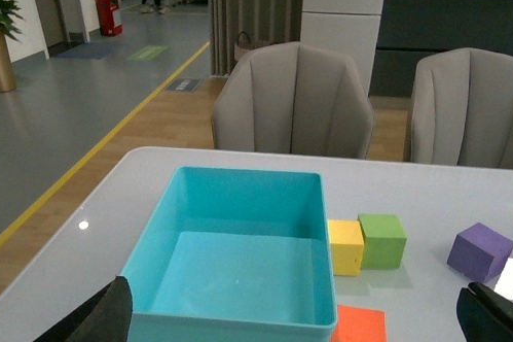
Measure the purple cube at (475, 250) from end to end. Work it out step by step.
Real span ≈ 7.5 cm
Edges: (455, 239), (502, 266)
Span in the image = √((502 - 455)² + (266 - 239)²) = 54 px
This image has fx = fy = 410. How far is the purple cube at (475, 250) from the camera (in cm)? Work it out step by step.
Depth = focal length × real span / span in the image = 410 × 7.5 / 54 = 56.9 cm
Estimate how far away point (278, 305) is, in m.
0.56
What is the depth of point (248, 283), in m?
0.60
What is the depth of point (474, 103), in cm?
102.1
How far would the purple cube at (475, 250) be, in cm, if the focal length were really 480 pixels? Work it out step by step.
Depth = focal length × real span / span in the image = 480 × 7.5 / 54 = 66.7 cm
